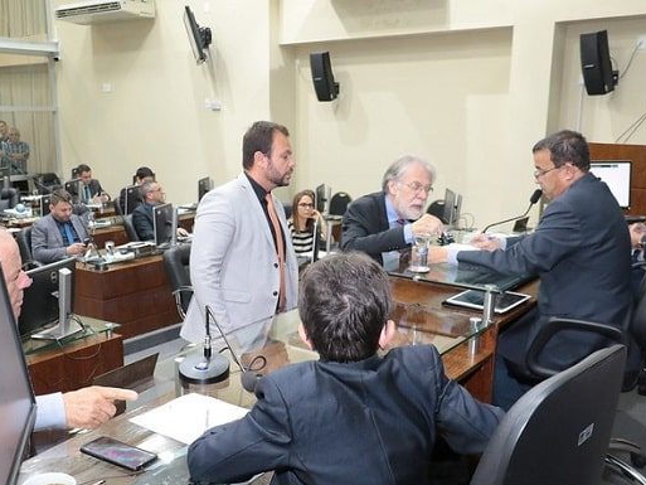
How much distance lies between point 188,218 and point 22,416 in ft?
18.5

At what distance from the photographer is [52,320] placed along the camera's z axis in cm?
283

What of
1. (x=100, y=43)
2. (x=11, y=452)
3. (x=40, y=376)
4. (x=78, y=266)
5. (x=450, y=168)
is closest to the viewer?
(x=11, y=452)

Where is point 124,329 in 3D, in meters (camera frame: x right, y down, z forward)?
(-1.53, 0.67, 4.74)

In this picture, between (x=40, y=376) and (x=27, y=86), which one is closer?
(x=40, y=376)

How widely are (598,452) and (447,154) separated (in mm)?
6673

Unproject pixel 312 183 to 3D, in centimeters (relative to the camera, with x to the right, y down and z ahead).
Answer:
(-14, -82, 864)

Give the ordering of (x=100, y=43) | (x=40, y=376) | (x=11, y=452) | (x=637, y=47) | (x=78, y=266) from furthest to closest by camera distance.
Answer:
(x=100, y=43)
(x=637, y=47)
(x=78, y=266)
(x=40, y=376)
(x=11, y=452)

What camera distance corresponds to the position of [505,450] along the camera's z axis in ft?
2.98

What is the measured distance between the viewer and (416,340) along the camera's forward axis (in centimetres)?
204

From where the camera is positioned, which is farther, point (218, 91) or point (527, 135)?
point (218, 91)

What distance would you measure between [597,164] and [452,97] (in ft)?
7.84

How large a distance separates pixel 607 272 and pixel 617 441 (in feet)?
2.61

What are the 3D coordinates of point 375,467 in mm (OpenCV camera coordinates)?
(94, 404, 1123)

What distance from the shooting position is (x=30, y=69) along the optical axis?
10352 millimetres

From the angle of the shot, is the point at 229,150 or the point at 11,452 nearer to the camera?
the point at 11,452

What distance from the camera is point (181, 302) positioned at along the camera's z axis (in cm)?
327

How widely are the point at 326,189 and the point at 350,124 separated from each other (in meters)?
1.01

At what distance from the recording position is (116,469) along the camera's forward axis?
1.28 m

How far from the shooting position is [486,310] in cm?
232

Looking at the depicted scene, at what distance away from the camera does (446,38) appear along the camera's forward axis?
730cm

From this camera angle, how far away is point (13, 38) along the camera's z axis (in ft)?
32.6

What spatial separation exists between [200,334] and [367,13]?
594cm
